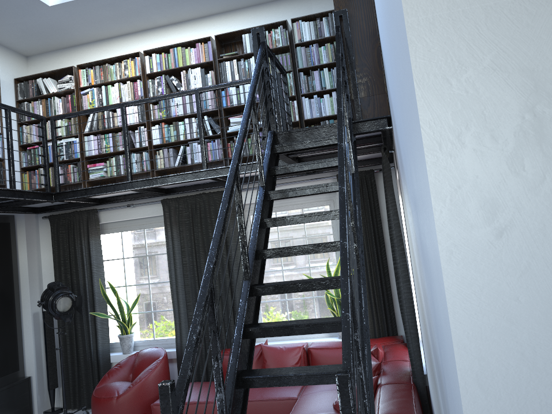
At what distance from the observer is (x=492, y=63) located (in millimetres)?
1018

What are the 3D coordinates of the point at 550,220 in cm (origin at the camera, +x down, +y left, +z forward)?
(3, -52, 99)

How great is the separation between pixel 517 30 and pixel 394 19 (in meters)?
0.50

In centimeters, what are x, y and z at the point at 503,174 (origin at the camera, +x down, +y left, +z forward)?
(-6, -45, 101)

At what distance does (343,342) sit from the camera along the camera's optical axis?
1.71 meters

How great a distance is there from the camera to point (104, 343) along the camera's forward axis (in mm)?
6160

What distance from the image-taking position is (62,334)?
567 cm

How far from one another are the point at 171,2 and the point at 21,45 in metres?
2.14

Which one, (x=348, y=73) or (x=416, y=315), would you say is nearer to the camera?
(x=348, y=73)

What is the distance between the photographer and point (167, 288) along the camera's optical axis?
20.6 ft

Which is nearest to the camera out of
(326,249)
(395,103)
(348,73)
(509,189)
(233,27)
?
(509,189)

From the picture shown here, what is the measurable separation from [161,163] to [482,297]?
5.25m

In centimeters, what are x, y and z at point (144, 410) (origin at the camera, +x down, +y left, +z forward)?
(203, 132, 519)

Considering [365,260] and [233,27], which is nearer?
[365,260]

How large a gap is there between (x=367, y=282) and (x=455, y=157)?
15.1 feet

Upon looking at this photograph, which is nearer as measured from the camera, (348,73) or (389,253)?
(348,73)

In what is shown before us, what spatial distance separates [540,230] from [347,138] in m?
2.15

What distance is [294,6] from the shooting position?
5875 millimetres

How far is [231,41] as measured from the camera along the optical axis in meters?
6.01

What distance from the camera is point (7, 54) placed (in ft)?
20.8

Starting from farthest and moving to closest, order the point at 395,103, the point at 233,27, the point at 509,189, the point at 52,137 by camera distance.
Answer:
the point at 233,27
the point at 52,137
the point at 395,103
the point at 509,189

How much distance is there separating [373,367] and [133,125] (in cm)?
378

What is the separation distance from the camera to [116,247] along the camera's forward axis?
644cm
